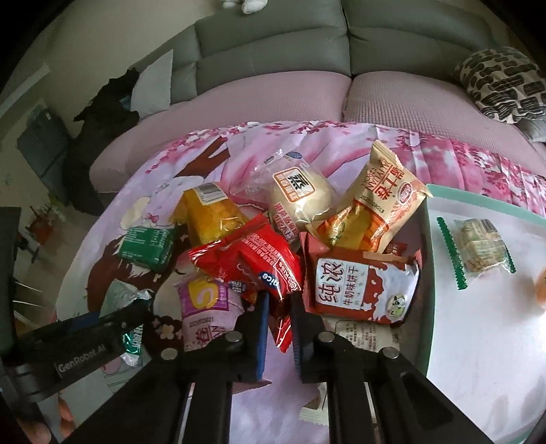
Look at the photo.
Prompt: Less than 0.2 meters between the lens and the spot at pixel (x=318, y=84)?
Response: no

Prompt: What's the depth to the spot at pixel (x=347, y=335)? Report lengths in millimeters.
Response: 118 millimeters

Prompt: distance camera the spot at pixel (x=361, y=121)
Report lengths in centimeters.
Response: 33.0 centimeters

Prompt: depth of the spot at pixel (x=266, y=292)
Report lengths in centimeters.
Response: 11.3 centimeters

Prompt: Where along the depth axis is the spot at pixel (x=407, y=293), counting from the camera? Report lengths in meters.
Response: 0.104 meters

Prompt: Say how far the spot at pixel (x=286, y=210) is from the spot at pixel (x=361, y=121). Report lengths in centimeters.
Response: 30.6 centimeters

